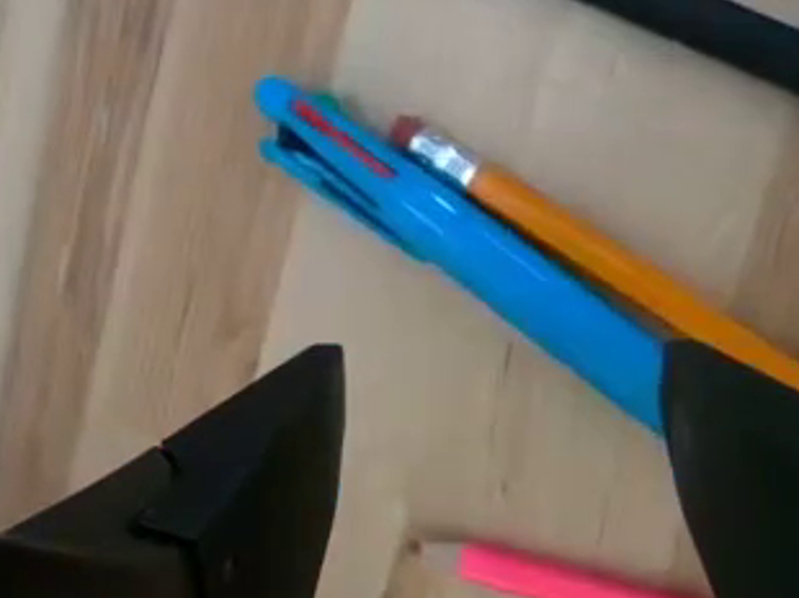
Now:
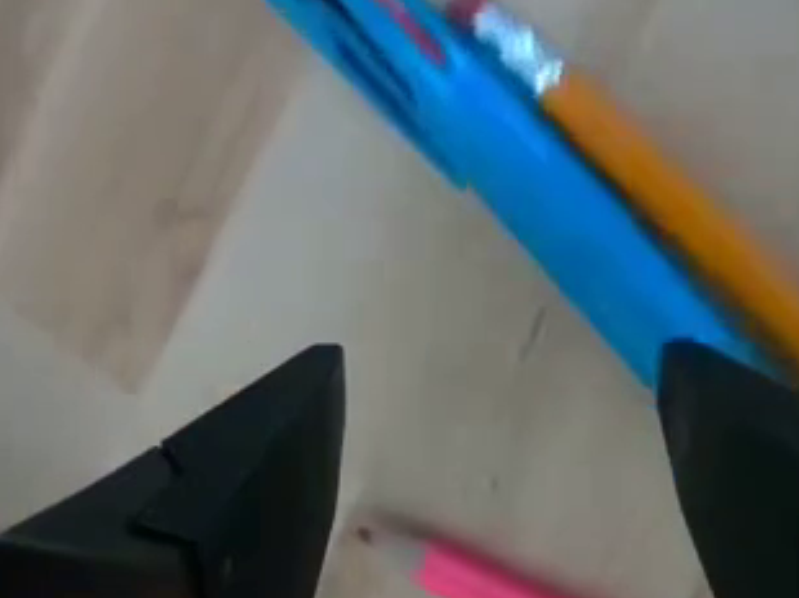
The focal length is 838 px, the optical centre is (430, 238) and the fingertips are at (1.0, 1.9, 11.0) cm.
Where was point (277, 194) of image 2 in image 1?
[299, 299]
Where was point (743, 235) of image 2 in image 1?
[634, 260]
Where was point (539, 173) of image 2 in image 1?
[479, 242]
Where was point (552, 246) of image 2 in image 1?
[500, 294]
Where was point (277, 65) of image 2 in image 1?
[280, 207]
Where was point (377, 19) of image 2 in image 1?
[342, 160]
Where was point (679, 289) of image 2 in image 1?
[602, 311]
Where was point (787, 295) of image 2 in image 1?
[678, 298]
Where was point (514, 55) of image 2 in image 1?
[443, 162]
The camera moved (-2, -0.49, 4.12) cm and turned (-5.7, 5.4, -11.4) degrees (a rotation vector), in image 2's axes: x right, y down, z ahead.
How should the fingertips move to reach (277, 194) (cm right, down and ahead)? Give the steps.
Match in image 1: (299, 299)
Lens distortion: small
Without the rotation = (299, 299) rotated by (5.7, -5.4, 11.4) degrees = (216, 181)
Parallax in x = 216 − 277 = -61 px
Pixels from centre = 216 − 430 = -214 px
Depth = (focal length × move right − pixels from centre × move ahead) / parallax = (838 × (-2) − (-214) × 4.12) / (-61) = (-1676 − (-881.68)) / (-61) = -794.32 / (-61) = 13.0 cm
Right of the camera = (x − centre x) × depth / focal length = (277 − 430) × 13.0 / 838 = -2.4 cm
Down from the camera = (y − centre y) × depth / focal length = (194 − 238) × 13.0 / 838 = -0.7 cm
From the fingertips = (right, down, depth) − fingertips = (-2.4, -0.7, 13.0) − (1.0, 1.9, 11.0) = (-3.4, -2.6, 2.0) cm
Would the fingertips close on that exact spot? no
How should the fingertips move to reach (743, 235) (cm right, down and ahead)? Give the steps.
Match in image 1: (634, 260)
Lens distortion: small
Without the rotation = (634, 260) rotated by (5.7, -5.4, 11.4) degrees = (552, 209)
Parallax in x = 552 − 743 = -191 px
Pixels from centre = 552 − 430 = 122 px
Depth = (focal length × move right − pixels from centre × move ahead) / parallax = (838 × (-2) − 122 × 4.12) / (-191) = (-1676 − 502.64) / (-191) = -2178.64 / (-191) = 11.4 cm
Right of the camera = (x − centre x) × depth / focal length = (743 − 430) × 11.4 / 838 = 4.3 cm
Down from the camera = (y − centre y) × depth / focal length = (235 − 238) × 11.4 / 838 = 0.0 cm
From the fingertips = (right, down, depth) − fingertips = (4.3, 0.0, 11.4) − (1.0, 1.9, 11.0) = (3.3, -1.9, 0.4) cm
Would the fingertips close on that exact spot? maybe
